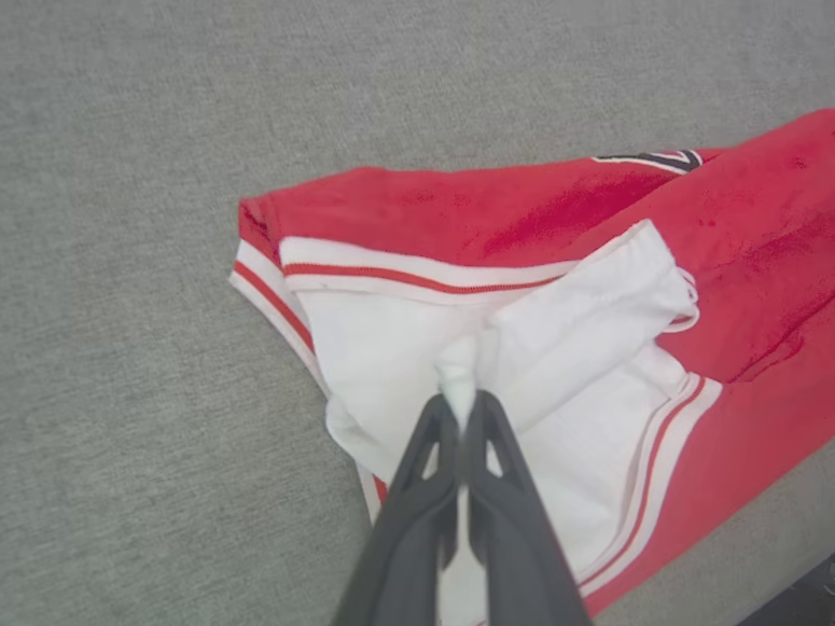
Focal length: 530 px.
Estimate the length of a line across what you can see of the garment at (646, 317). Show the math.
Real size ≈ 17.6 cm
Edges: (626, 156), (676, 554)
Size in the image = √((676 − 626)² + (554 − 156)²) = 401 px
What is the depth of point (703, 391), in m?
0.23
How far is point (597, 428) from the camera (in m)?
0.21
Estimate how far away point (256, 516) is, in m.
0.17
